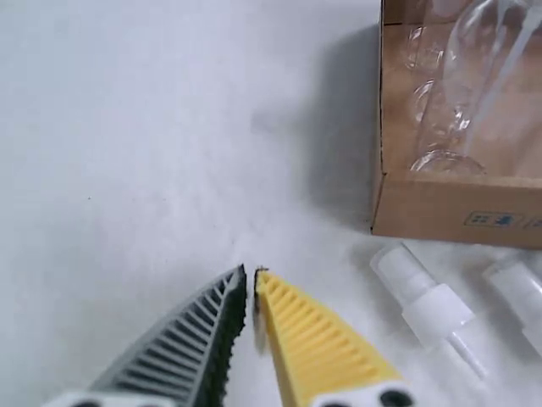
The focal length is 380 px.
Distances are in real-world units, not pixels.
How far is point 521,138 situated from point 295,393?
16.9cm

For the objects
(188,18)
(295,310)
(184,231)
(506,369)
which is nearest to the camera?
(295,310)

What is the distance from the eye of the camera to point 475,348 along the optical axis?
0.487 ft

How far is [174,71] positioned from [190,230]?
109 mm

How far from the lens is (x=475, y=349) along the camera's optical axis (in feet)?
0.487

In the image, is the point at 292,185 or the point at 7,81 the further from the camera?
the point at 7,81

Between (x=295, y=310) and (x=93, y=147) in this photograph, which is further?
(x=93, y=147)

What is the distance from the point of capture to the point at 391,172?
0.130 meters

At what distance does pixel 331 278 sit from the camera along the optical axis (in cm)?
16.9

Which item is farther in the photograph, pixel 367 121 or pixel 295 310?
pixel 367 121

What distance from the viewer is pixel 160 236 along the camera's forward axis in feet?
0.626

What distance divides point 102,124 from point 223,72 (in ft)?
0.256

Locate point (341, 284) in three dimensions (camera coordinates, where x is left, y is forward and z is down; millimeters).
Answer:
(-31, 167, 34)

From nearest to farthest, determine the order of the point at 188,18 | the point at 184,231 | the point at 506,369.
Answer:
1. the point at 506,369
2. the point at 184,231
3. the point at 188,18

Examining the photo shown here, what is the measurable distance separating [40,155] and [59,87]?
0.170 feet

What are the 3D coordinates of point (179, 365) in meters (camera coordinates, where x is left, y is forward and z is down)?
(0.021, 0.087, 0.036)

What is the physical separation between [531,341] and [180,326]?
0.406 feet

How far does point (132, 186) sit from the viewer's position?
8.13 inches

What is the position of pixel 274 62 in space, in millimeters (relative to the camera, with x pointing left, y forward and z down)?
(-2, 229, -85)

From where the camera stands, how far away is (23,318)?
0.602 feet

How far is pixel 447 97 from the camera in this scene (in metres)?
0.196

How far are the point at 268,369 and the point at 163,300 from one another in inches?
2.25

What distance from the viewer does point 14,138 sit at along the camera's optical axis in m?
0.235
